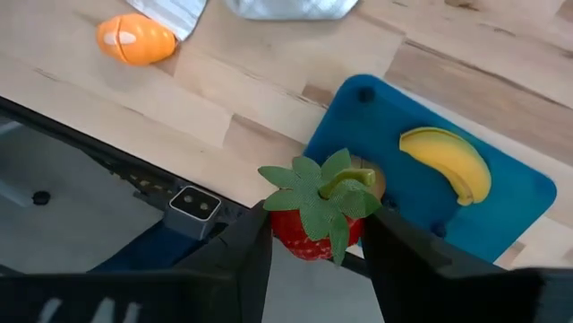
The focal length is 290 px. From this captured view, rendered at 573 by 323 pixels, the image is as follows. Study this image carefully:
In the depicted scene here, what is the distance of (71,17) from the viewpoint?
0.944ft

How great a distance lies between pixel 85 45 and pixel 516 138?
1.429ft

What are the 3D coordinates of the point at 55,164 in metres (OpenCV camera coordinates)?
(-1.119, 0.016, 1.353)

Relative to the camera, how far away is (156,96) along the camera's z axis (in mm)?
303

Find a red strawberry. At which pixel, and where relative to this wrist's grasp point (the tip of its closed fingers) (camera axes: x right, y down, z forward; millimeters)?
(312, 235), offset (-4, 4, -19)

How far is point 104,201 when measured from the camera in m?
1.386

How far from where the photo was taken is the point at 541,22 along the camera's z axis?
239 mm

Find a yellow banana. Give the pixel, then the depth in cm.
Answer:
(448,163), 25.2 cm

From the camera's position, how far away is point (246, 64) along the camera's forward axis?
281 millimetres

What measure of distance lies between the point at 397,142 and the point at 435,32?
10.1cm

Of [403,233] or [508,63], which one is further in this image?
[508,63]

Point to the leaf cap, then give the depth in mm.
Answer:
(324,194), 94 mm

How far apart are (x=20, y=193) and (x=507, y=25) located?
75.47 inches

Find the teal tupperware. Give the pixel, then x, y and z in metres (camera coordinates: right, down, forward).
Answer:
(421,211), at (0.135, 0.052, 0.303)

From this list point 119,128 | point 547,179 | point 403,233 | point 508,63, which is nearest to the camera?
point 403,233

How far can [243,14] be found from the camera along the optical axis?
0.803 feet

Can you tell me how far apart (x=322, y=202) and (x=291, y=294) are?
58.60 inches

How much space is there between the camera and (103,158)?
1.099 feet

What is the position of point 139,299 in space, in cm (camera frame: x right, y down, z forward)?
(-1.9, 1.7, 3.5)

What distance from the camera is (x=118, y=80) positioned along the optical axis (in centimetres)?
30.3
